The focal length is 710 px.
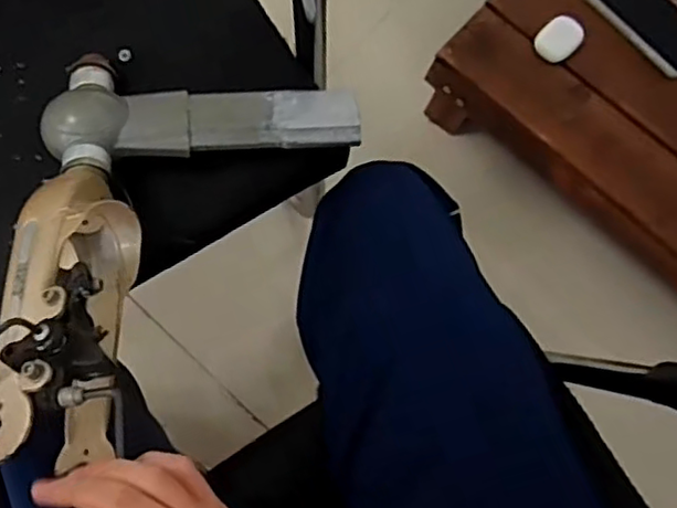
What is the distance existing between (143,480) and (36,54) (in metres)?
0.43

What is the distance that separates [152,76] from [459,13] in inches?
26.84

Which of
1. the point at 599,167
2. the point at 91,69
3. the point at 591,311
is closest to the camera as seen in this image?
the point at 91,69

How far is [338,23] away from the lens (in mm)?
1161

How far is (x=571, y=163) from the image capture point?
96.2cm

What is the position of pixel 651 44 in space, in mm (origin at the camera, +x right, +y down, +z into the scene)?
(378, -258, 984)

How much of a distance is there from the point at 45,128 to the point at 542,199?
0.74 m

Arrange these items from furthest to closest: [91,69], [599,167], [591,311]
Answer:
1. [591,311]
2. [599,167]
3. [91,69]

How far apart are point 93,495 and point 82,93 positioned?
35.9 centimetres

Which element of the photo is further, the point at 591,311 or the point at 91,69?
the point at 591,311

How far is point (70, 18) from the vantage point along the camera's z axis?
0.64 meters

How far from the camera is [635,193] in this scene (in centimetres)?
96.6

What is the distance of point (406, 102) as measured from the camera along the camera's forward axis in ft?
3.80

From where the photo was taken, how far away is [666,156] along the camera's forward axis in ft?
3.19

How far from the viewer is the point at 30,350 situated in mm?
399

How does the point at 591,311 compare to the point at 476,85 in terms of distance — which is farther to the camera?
the point at 591,311

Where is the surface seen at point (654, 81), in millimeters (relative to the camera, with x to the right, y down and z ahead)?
(385, -214, 989)

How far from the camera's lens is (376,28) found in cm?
117.2

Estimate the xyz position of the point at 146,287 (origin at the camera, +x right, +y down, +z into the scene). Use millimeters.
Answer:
(-346, 61, 1223)

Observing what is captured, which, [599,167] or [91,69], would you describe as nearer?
[91,69]

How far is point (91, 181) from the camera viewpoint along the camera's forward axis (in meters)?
0.52

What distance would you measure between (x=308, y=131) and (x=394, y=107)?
591 millimetres

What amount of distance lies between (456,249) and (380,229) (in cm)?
6.4
